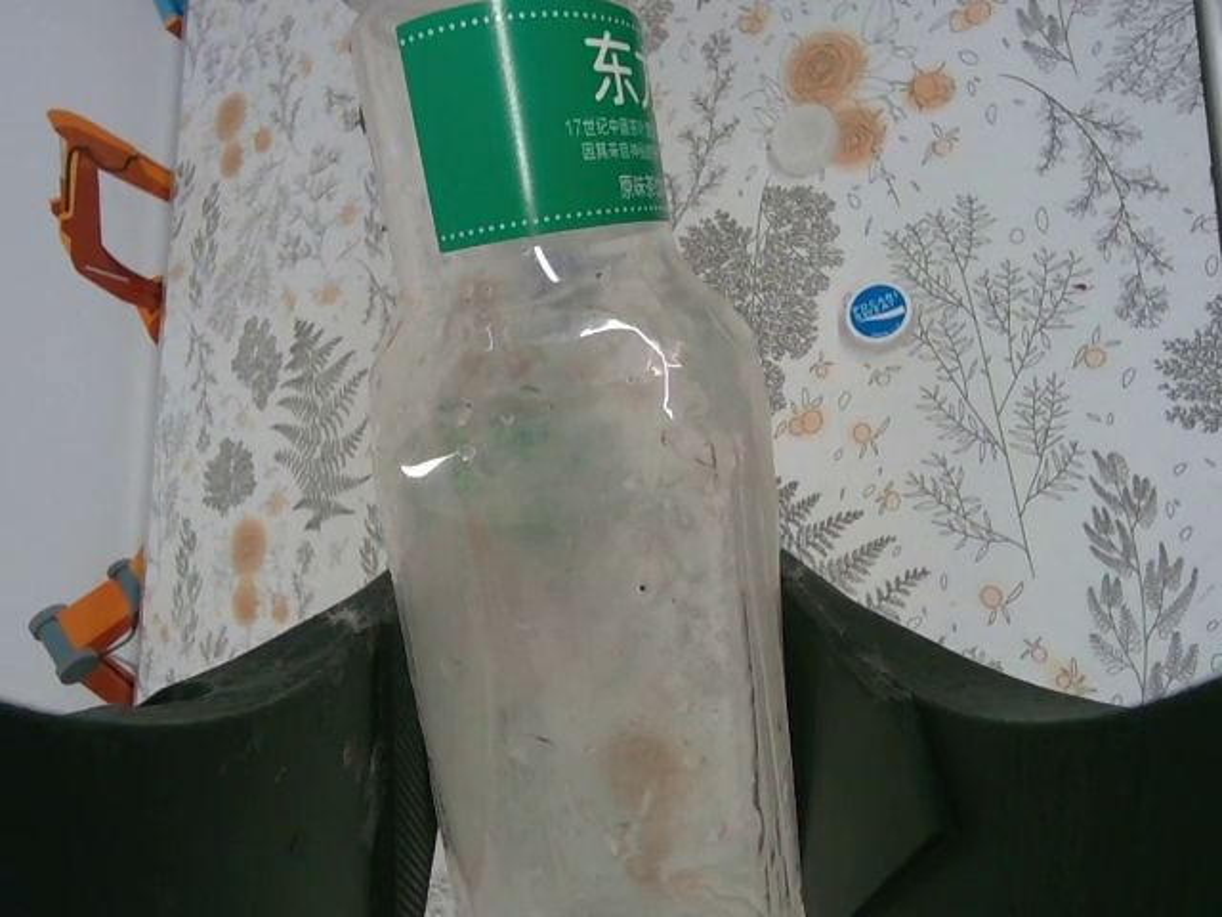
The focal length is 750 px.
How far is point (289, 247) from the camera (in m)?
0.562
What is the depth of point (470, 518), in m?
0.092
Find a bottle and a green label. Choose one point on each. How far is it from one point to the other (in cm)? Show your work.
Bottle: pixel (575, 476), depth ≈ 9.0 cm
Green label: pixel (527, 90), depth ≈ 9.0 cm
Offset in the image plane ≈ 4.7 cm
Depth offset = 9.0 - 9.0 = 0.0 cm
Total distance = sqrt(offset in the image plane^2 + depth offset^2) = sqrt(4.7^2 + 0.0^2) = 4.7 cm
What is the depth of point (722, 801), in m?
0.098
